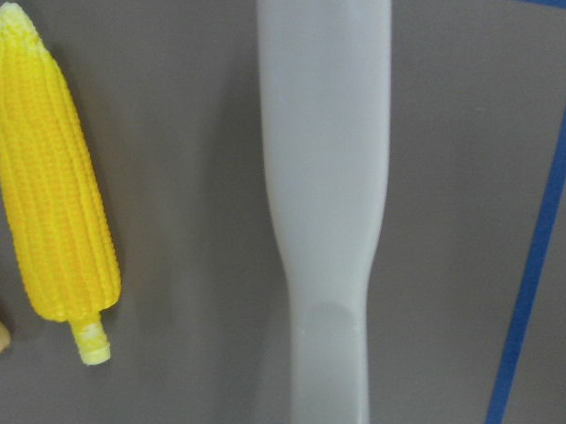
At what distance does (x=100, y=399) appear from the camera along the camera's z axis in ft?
0.95

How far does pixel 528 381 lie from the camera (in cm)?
26.7

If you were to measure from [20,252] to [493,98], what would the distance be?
279 millimetres

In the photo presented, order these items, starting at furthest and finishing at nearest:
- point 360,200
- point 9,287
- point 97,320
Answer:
point 9,287 > point 97,320 > point 360,200

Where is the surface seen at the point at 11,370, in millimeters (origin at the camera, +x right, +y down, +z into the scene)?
(-180, 106, 293)

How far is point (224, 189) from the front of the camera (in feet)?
0.88

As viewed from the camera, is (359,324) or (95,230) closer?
(359,324)

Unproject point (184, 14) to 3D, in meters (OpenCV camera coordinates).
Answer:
(-0.058, -0.117, 0.260)

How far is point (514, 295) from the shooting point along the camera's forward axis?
26.2 centimetres

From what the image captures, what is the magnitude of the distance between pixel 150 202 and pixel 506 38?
0.23 m

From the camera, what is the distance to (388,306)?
0.27 m

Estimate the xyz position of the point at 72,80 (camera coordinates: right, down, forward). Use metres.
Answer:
(-0.128, -0.080, 0.269)

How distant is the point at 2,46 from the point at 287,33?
0.20 meters

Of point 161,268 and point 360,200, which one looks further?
point 161,268

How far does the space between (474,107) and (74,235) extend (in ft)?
0.78

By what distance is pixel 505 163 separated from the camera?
0.26 m

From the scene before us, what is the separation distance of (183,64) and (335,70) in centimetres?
17.2

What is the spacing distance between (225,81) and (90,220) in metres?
0.11

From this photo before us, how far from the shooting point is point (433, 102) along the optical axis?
0.834 feet

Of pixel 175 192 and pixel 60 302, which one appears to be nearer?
pixel 60 302

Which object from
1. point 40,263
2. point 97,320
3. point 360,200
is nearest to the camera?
point 360,200

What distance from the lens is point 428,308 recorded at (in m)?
0.27

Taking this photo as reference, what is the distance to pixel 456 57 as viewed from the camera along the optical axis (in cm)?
25.1
